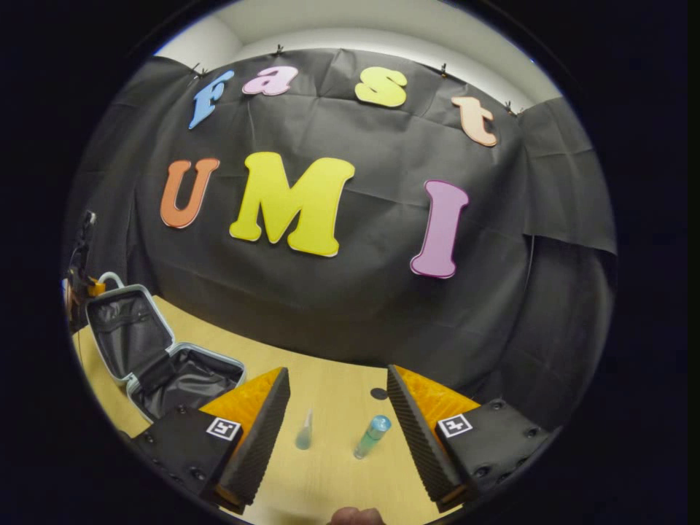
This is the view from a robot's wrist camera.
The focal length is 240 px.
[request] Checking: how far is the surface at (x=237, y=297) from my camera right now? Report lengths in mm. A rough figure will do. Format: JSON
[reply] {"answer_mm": 758}
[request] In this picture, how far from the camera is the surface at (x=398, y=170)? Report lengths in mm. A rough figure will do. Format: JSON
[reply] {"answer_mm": 712}
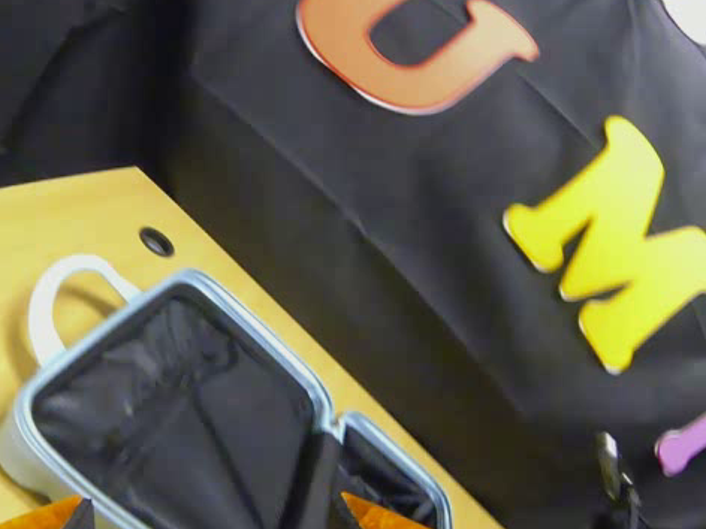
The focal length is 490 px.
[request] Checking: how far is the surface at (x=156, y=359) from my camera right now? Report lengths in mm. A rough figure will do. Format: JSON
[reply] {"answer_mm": 324}
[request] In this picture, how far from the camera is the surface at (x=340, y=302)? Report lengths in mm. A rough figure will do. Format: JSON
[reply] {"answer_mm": 678}
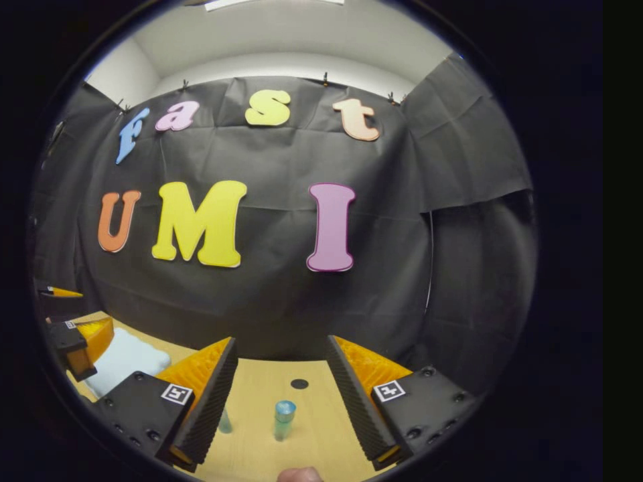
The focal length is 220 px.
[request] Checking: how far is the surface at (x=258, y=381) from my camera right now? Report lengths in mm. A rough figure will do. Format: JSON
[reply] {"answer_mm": 553}
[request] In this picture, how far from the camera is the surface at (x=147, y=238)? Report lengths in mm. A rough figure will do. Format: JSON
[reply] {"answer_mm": 686}
